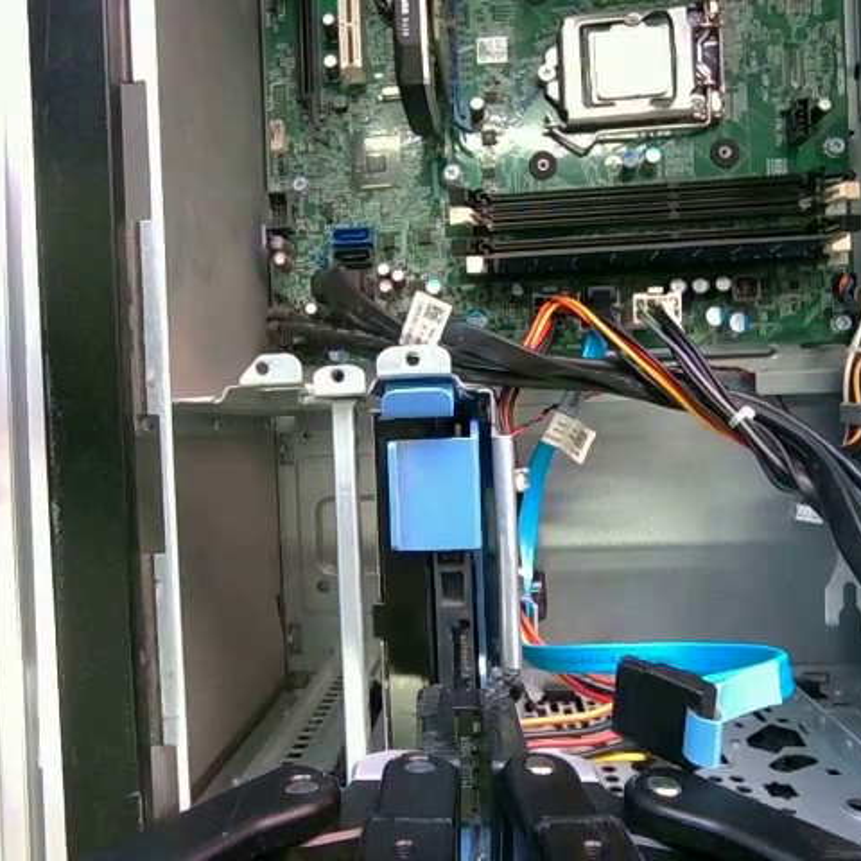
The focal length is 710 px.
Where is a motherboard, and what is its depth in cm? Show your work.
Pixel: (497, 156)
Endpoints: (268, 173), (851, 173)
Apparent size = 851 - 268 = 583 px
Physical size ≈ 24.2 cm
Depth = focal length · physical size / apparent size = 710 · 24.2 / 583 = 29.5 cm
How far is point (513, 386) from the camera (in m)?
0.250
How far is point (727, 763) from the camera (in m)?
0.249
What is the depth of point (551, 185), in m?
0.299
